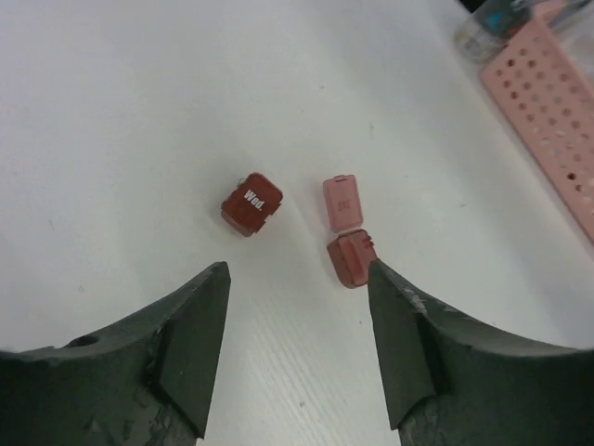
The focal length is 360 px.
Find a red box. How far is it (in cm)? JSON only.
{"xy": [256, 199], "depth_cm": 24.6}
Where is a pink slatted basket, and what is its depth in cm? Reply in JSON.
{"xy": [541, 92], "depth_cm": 36.1}
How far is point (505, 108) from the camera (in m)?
0.397
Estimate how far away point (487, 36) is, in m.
0.391
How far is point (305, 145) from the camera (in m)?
0.302
